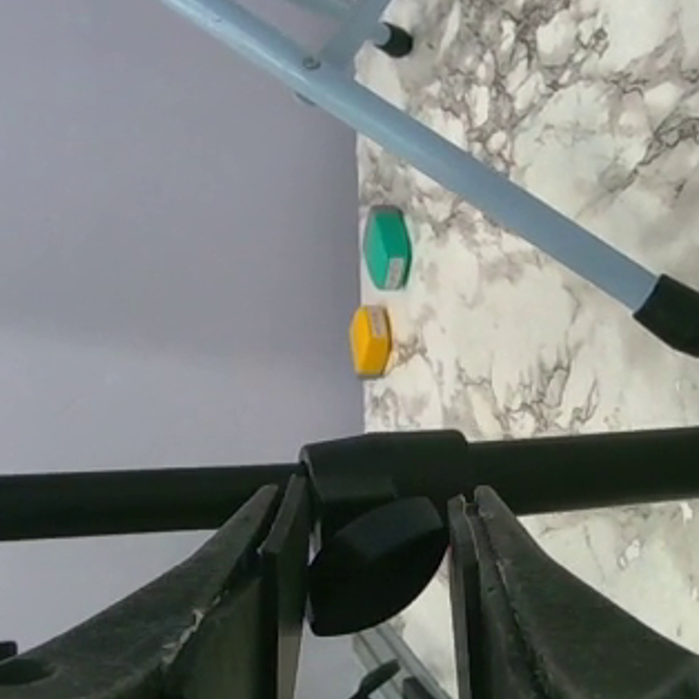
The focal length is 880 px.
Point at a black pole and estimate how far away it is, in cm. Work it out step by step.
Pixel: (553, 475)
Opposite edges: (660, 430), (665, 499)
Size in pixels = √((665 − 660)² + (499 − 430)²) = 69 px
True size ≈ 1.5 cm
Depth = focal length × true size / size in pixels = 880 × 1.5 / 69 = 19.1 cm
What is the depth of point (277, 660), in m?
0.12
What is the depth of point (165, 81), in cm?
73.8
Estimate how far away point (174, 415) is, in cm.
76.3
